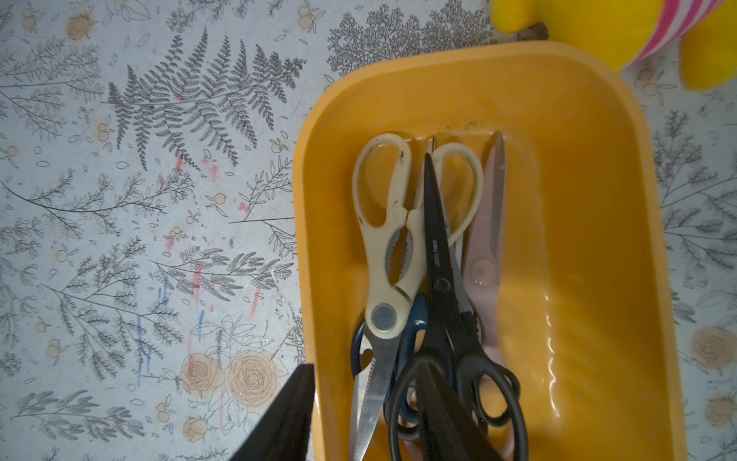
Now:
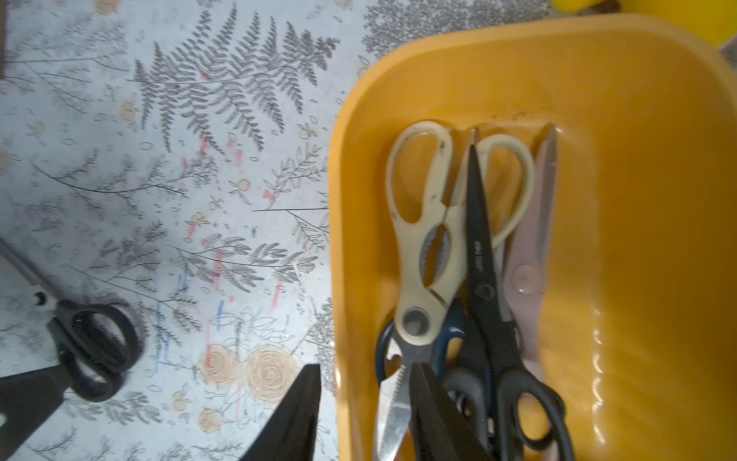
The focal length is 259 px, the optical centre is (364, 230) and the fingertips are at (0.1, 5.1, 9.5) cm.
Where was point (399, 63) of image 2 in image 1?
[356, 84]
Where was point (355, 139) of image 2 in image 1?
[319, 152]
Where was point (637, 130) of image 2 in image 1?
[565, 136]
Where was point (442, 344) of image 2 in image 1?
[409, 336]
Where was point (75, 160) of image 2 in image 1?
[49, 182]
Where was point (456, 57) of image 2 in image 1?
[409, 77]
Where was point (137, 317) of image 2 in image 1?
[118, 332]
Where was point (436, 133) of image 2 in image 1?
[396, 144]
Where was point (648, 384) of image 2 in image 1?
[593, 361]
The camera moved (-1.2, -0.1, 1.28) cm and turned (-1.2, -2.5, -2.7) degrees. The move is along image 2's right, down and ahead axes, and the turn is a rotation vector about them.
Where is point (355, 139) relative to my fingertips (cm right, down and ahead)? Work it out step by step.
In image 1: (319, 152)
Lens distortion: small
With the camera's turn undone = (319, 152) rotated by (1.2, 2.5, 2.7) degrees = (334, 145)
Shift in x = 334 - 355 = -21 px
Pixels from centre = 334 - 364 = -30 px
Depth = (focal length * move right - pixels from centre * move ahead) / shift = (259 * (-1.2) - (-30) * 1.28) / (-21) = (-310.8 - (-38.4)) / (-21) = -272.4 / (-21) = 13.0 cm
Right of the camera ≈ -0.5 cm
Down from the camera ≈ -4.3 cm
Offset = (right, down, depth) - fingertips = (-0.5, -4.3, 13.0) - (0.1, 5.1, 9.5) = (-0.6, -9.4, 3.5) cm
Would closing now pinch that exact spot? no
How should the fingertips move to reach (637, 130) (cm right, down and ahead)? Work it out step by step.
In image 1: (565, 136)
Lens distortion: small
With the camera's turn undone = (565, 136) rotated by (1.2, 2.5, 2.7) degrees = (590, 137)
Shift in x = 590 - 637 = -47 px
Pixels from centre = 590 - 364 = 226 px
Depth = (focal length * move right - pixels from centre * move ahead) / shift = (259 * (-1.2) - 226 * 1.28) / (-47) = (-310.8 - 289.28) / (-47) = -600.08 / (-47) = 12.8 cm
Right of the camera ≈ 13.5 cm
Down from the camera ≈ -4.6 cm
Offset = (right, down, depth) - fingertips = (13.5, -4.6, 12.8) - (0.1, 5.1, 9.5) = (13.4, -9.7, 3.3) cm
Would closing now pinch that exact spot? no
